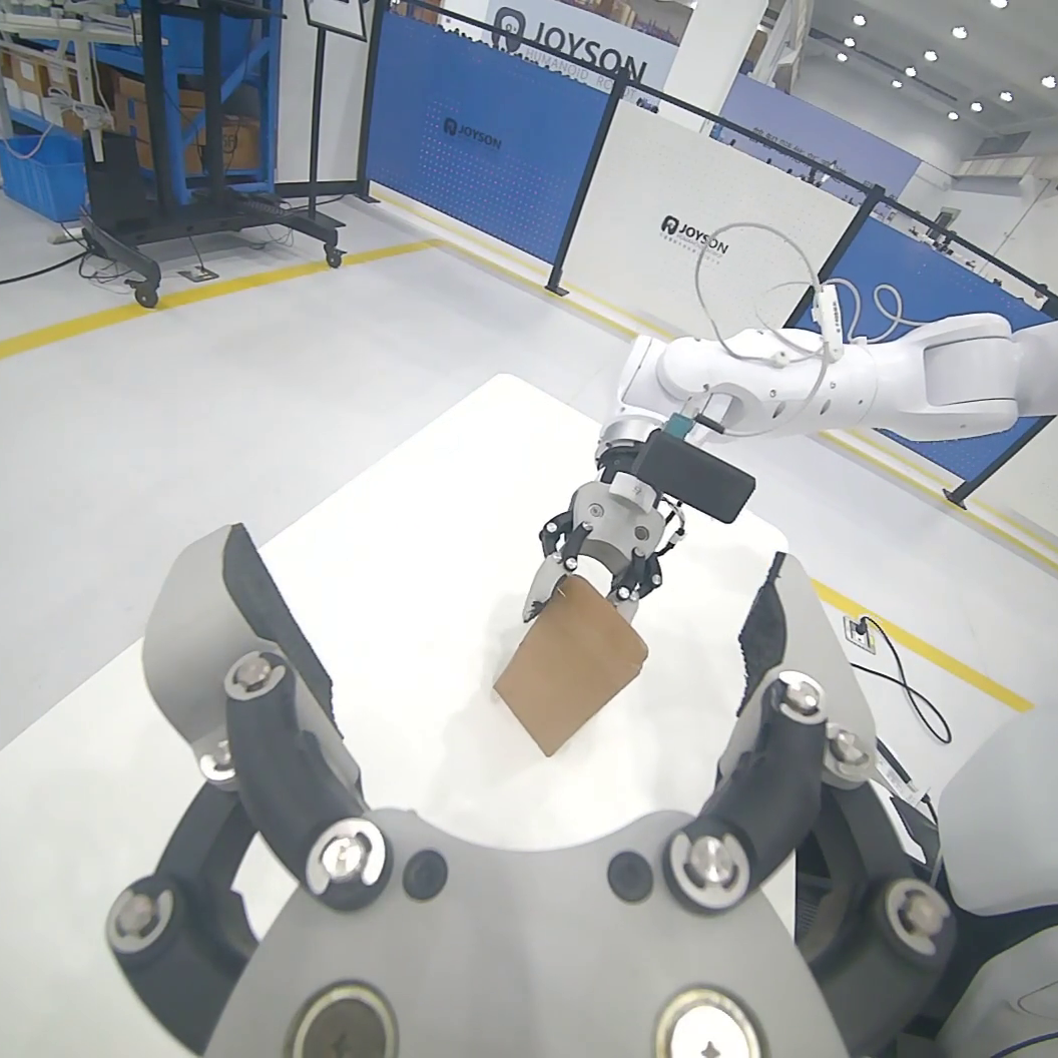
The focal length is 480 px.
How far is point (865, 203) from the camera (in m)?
2.255
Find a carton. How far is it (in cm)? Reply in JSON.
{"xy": [574, 673], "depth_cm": 36.6}
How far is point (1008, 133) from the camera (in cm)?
382.0
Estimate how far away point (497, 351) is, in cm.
227.1
